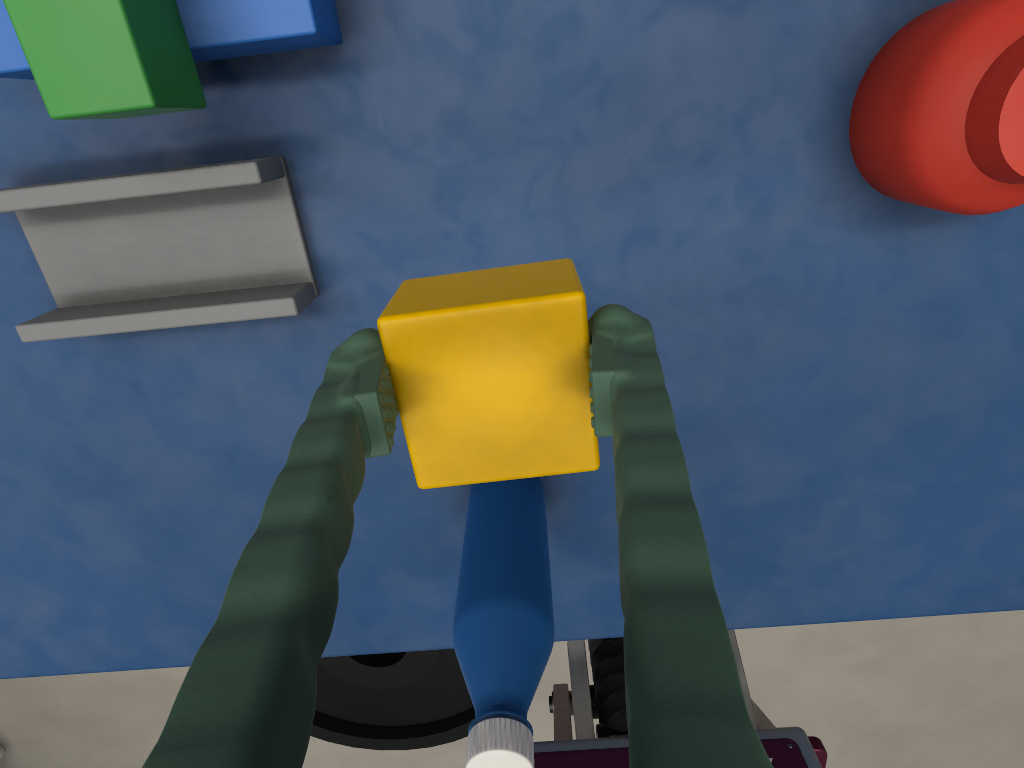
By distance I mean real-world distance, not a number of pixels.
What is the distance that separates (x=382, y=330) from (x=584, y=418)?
61 mm

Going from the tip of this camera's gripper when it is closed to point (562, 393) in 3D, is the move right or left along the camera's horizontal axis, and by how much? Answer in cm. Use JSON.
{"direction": "right", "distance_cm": 2.0}

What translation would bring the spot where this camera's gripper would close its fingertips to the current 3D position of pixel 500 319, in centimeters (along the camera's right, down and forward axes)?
(0.3, -0.9, -2.1)

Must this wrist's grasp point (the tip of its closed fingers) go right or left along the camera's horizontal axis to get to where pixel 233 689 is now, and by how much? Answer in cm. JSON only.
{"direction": "left", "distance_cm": 2.7}

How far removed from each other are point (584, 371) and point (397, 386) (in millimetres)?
52

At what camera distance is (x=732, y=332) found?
1.335 feet

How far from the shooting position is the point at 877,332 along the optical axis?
406 millimetres

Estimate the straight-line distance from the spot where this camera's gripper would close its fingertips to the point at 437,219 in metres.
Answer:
0.230

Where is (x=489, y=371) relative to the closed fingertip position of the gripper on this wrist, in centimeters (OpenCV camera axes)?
(0.0, 0.4, -1.5)

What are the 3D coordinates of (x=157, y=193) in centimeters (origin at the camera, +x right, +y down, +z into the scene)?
(-20.0, -10.8, 32.6)

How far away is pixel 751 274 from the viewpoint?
1.277 feet

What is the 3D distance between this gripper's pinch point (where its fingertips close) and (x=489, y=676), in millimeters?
199

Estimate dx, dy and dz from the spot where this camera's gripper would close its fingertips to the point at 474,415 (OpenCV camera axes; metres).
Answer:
(-0.005, 0.017, -0.009)

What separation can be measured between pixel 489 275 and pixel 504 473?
0.060 meters

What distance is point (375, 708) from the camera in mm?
2010

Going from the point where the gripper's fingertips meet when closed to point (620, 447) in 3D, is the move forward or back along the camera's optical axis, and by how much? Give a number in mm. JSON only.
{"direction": "back", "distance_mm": 65}

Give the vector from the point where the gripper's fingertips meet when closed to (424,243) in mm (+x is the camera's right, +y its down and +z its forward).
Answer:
(-52, -85, 209)

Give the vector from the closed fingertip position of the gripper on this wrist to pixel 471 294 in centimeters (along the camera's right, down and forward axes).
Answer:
(-0.6, -1.7, -1.3)

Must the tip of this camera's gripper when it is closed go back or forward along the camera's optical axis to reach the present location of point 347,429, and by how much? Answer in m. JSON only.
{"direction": "back", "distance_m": 0.047}

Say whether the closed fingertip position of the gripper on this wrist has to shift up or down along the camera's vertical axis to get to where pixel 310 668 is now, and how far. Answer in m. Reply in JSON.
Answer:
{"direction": "down", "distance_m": 0.047}
